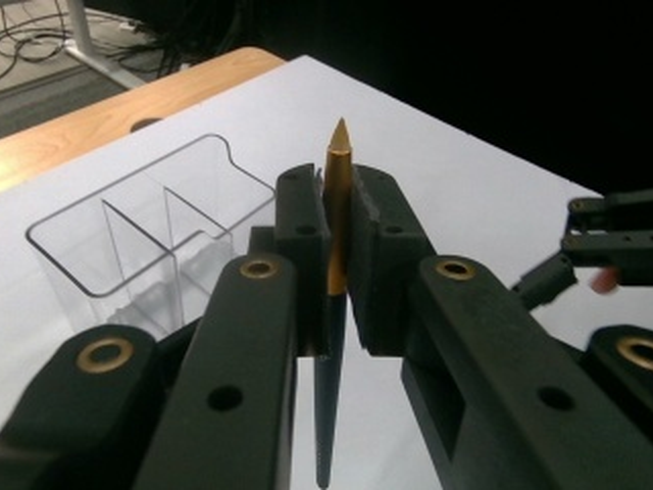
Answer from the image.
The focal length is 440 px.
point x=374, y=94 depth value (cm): 56.4
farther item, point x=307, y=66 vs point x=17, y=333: point x=307, y=66
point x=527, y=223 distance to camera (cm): 43.6
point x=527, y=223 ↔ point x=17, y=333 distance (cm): 43.2
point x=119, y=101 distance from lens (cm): 50.9
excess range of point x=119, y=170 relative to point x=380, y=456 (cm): 13.4
